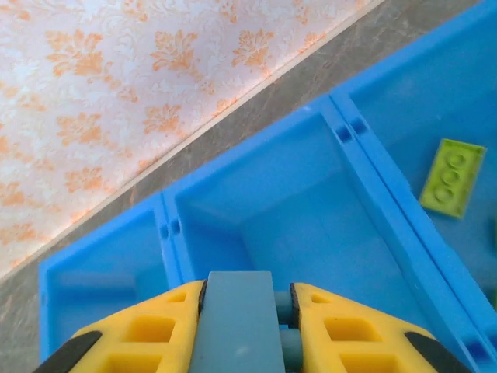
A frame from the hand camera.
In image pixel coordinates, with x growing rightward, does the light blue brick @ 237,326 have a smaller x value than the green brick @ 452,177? Yes.
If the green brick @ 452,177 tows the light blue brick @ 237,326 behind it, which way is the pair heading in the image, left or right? Right.
